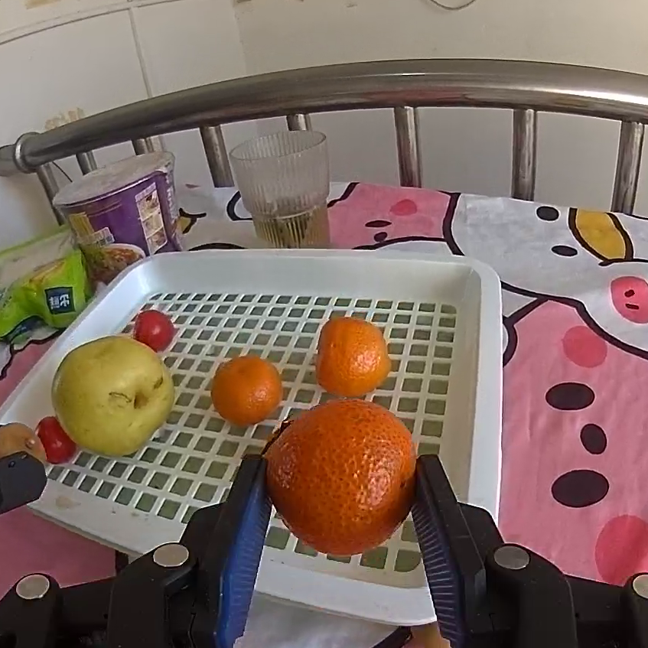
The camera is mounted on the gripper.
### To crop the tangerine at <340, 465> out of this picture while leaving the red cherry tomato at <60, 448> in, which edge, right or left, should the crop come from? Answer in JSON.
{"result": "right"}

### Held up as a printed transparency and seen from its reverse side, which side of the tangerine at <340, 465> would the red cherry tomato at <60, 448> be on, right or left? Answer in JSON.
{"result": "right"}

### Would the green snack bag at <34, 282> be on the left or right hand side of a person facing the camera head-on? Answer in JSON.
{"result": "right"}

